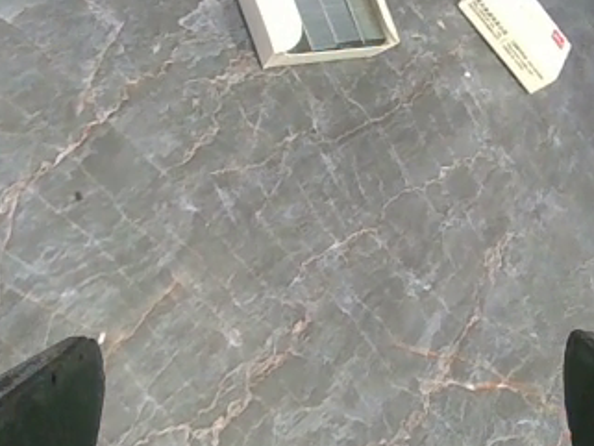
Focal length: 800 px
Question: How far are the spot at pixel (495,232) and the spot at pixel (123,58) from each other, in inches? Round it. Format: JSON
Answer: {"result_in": 7}

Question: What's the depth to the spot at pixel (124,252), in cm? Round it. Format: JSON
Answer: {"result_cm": 23}

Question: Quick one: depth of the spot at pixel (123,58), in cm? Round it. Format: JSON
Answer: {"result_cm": 25}

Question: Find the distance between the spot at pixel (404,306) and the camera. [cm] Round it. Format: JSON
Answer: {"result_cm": 29}

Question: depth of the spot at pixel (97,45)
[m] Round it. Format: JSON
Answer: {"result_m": 0.24}

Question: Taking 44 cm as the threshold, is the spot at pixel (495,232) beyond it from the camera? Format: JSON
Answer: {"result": false}

